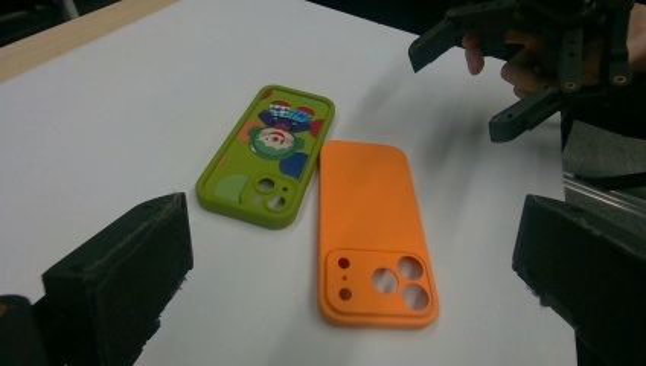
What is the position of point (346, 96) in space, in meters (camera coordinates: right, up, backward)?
(0.025, 0.091, -0.350)

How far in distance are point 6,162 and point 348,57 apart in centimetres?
33.8

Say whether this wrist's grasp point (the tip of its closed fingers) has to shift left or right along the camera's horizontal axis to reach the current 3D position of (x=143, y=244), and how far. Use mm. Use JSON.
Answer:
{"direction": "left", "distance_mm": 45}

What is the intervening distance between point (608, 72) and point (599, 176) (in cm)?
142.3

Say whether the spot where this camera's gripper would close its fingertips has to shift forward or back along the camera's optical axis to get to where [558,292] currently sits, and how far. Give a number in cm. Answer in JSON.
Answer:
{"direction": "back", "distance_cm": 4.0}

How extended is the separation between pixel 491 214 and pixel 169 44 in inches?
14.83

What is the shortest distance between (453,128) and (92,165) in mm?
324

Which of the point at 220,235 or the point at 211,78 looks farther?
the point at 211,78

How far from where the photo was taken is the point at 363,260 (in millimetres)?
214

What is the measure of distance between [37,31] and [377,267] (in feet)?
6.821

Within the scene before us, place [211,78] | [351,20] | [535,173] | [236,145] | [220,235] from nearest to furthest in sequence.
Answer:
1. [220,235]
2. [236,145]
3. [535,173]
4. [211,78]
5. [351,20]

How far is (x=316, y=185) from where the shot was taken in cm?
26.7

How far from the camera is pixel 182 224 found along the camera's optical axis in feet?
0.259

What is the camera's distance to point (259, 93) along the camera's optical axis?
0.317m

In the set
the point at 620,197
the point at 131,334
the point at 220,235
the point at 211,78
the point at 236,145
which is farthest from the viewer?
the point at 620,197

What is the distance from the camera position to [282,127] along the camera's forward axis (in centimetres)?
29.1

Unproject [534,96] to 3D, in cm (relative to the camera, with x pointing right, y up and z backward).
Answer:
(13.0, 5.3, -20.2)

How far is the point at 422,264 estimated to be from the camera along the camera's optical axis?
21.7cm

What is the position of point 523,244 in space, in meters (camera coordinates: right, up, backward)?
(0.050, -0.015, -0.083)

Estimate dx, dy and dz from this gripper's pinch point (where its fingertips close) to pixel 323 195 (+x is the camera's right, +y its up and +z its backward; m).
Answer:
(-0.009, -0.002, -0.133)

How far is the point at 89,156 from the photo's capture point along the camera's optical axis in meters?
0.258

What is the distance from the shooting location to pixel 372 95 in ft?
1.171

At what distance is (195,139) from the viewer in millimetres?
284

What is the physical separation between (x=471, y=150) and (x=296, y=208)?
189 millimetres

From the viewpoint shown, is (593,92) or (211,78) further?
(211,78)

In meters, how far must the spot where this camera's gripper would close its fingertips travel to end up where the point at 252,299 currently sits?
0.121

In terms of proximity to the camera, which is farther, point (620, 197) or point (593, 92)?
point (620, 197)
